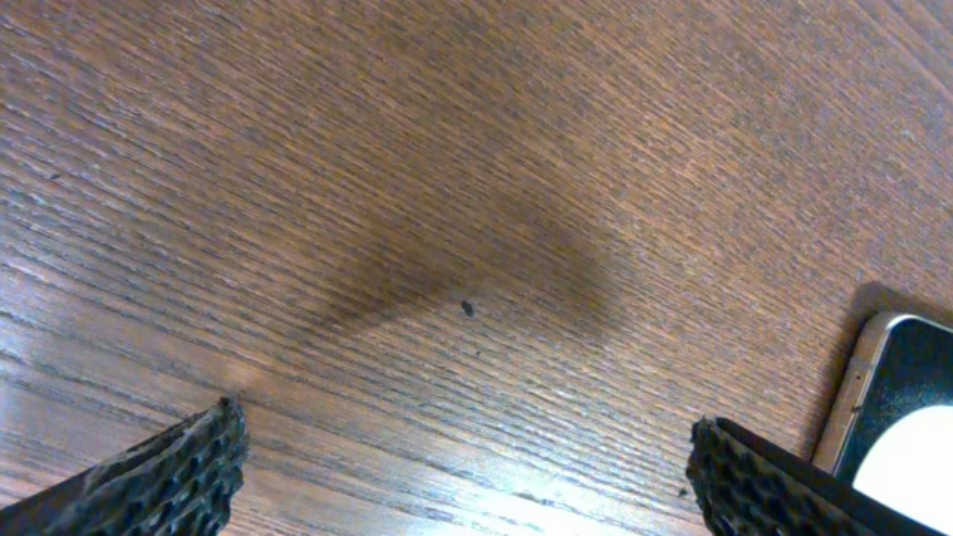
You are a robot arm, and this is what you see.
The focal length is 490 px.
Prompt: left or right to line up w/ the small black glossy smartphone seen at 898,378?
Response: Right

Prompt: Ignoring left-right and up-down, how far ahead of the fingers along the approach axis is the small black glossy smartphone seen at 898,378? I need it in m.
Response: 0.034 m

